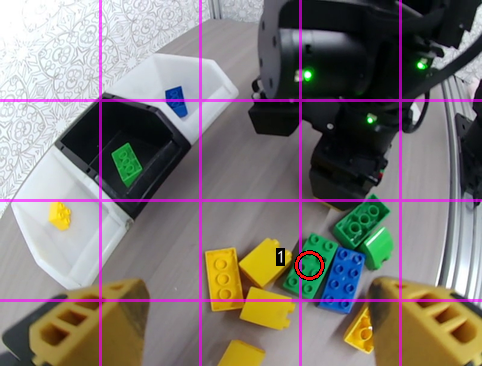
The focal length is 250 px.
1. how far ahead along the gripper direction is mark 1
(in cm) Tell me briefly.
It's 10.5 centimetres.
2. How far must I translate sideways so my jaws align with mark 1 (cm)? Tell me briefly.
Something like 5.5 centimetres to the right.
